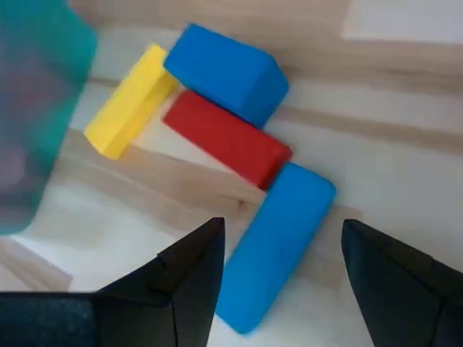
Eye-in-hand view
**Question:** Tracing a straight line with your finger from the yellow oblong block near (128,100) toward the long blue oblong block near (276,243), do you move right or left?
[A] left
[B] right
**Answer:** B

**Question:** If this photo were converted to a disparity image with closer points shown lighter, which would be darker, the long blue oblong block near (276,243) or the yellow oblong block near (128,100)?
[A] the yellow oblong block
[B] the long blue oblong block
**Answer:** A

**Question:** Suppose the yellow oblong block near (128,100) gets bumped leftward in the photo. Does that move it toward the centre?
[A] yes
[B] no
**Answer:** B

